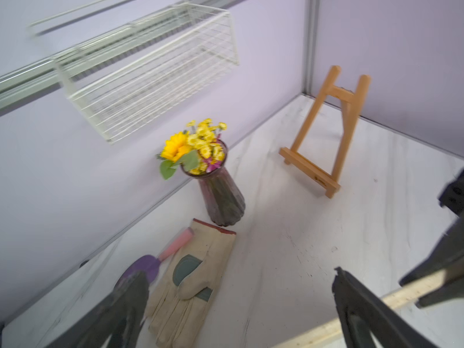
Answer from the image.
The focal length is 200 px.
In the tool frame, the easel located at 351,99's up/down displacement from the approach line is 1 inch up.
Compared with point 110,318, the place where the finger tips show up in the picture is higher.
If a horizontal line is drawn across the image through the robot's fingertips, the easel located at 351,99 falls above it.
